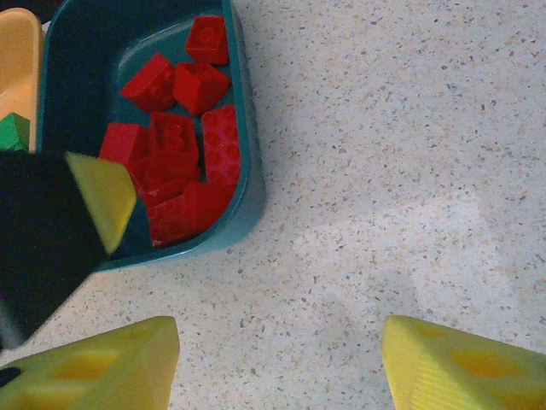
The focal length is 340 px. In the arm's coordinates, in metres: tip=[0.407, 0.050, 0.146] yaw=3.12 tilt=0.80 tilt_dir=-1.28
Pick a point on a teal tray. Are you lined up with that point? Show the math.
Teal tray: pixel (249, 154)
Going straight down, the gripper lands at: (341, 318)
Error right in the picture: about -0.037 m
Error up in the picture: about 0.090 m
Picture right, in the arm's axes = (cos(yaw), sin(yaw)) = (cos(3.12), sin(3.12)) = (-1.000, 0.022)
Picture up, in the arm's axes = (-sin(yaw), cos(yaw)) = (-0.022, -1.000)
Move = error right * picture right + error up * picture up = -0.037 * (-1.000, 0.022) + 0.090 * (-0.022, -1.000) = (0.035, -0.091) m
Target = tip + move = (0.407, 0.050) + (0.035, -0.091) = (0.442, -0.041) m
Length of the move = sqrt(0.035^2 + (-0.091)^2) = 0.097 m
Lined up (within 0.02 m)? 0.097 >= 0.02, so no
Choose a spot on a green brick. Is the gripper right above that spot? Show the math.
Green brick: pixel (12, 132)
Going straight down, the gripper lands at: (341, 318)
Error right in the picture: about -0.287 m
Error up in the picture: about 0.165 m
Picture right, in the arm's axes = (cos(yaw), sin(yaw)) = (cos(3.12), sin(3.12)) = (-1.000, 0.022)
Picture up, in the arm's axes = (-sin(yaw), cos(yaw)) = (-0.022, -1.000)
Move = error right * picture right + error up * picture up = -0.287 * (-1.000, 0.022) + 0.165 * (-0.022, -1.000) = (0.283, -0.171) m
Target = tip + move = (0.407, 0.050) + (0.283, -0.171) = (0.690, -0.121) m
Length of the move = sqrt(0.283^2 + (-0.171)^2) = 0.331 m
Lined up (within 0.02 m)? 0.331 >= 0.02, so no
